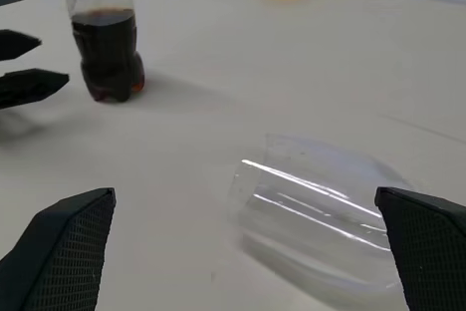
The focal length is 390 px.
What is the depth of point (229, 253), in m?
0.236
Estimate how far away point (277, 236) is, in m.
0.244
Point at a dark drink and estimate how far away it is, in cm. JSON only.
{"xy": [104, 32], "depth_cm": 34.2}
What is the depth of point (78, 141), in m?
0.337
